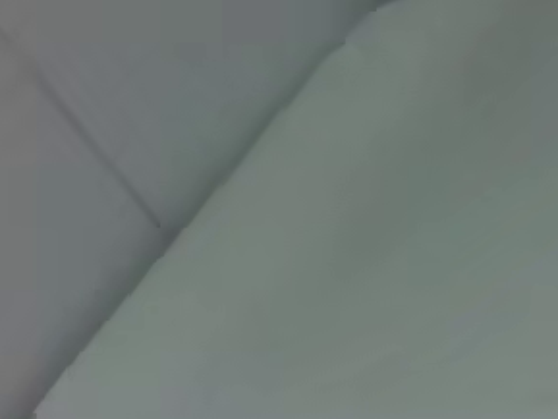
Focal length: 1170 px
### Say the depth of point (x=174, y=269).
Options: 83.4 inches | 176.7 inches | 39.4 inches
39.4 inches

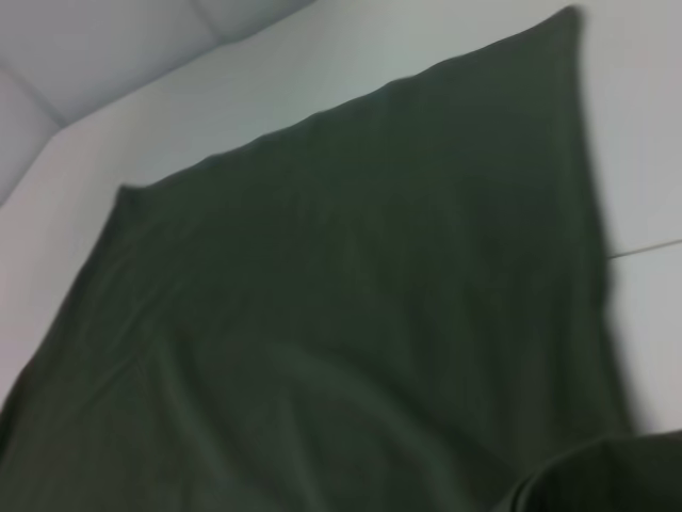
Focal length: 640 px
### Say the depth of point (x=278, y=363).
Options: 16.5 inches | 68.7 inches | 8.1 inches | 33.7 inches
16.5 inches

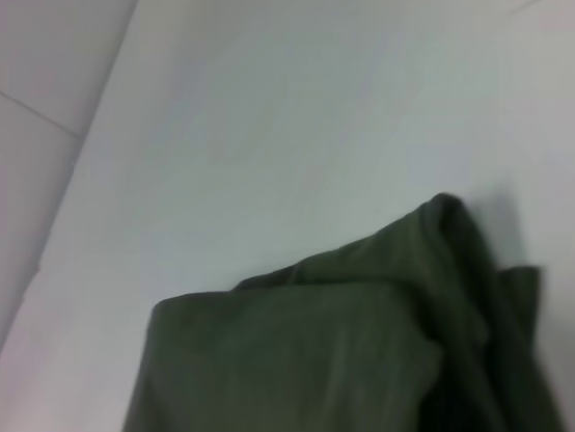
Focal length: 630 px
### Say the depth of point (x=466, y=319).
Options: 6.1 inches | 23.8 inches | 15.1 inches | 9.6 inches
9.6 inches

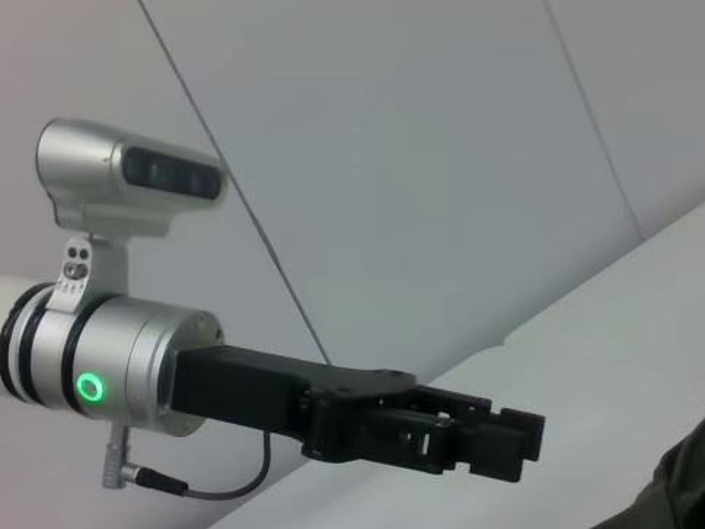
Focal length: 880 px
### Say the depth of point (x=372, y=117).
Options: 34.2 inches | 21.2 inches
34.2 inches

